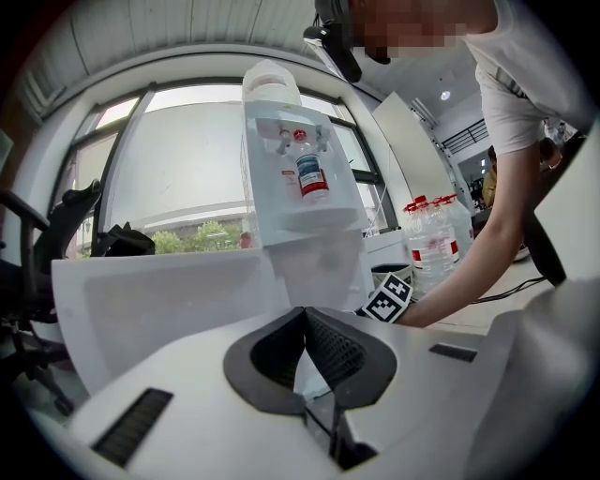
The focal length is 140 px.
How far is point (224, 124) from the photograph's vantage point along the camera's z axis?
0.925m

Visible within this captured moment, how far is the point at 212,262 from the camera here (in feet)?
0.548

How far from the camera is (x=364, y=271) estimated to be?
0.375 m

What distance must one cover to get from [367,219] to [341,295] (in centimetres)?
21.5

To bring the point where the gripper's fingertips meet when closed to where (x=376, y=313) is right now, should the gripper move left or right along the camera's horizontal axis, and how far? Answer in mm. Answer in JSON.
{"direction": "right", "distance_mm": 135}

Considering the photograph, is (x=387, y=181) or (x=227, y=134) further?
(x=387, y=181)

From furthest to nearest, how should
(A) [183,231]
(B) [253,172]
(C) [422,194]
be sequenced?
(C) [422,194], (A) [183,231], (B) [253,172]

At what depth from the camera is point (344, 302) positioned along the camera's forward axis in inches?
13.64

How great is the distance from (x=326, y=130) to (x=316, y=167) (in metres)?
0.218

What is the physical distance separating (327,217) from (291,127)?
272 millimetres

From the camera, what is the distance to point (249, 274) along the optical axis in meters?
0.223

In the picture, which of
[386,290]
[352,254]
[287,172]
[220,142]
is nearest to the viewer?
[386,290]

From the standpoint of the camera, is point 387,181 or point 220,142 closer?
point 220,142

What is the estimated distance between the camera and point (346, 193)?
36.8cm

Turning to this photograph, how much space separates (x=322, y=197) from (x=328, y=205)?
0.89 inches

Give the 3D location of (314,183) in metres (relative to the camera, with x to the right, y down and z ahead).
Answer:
(0.027, -0.117, 0.280)

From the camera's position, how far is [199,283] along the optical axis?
0.491 feet

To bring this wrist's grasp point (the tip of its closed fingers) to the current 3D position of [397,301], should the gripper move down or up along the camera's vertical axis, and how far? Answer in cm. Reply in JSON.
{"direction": "down", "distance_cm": 5.7}

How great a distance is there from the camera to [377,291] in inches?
9.29

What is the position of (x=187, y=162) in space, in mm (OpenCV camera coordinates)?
(-828, -557, 780)

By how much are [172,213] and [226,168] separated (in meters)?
0.481

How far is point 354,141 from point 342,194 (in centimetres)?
164.3

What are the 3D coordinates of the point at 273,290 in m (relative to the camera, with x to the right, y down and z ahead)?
(-0.056, 0.100, 0.266)

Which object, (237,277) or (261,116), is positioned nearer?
(237,277)

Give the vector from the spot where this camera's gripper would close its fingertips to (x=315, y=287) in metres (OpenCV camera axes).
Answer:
(0.025, 0.060, 0.212)

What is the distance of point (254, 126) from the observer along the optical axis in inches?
11.41

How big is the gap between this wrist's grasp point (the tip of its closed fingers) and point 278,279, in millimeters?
183
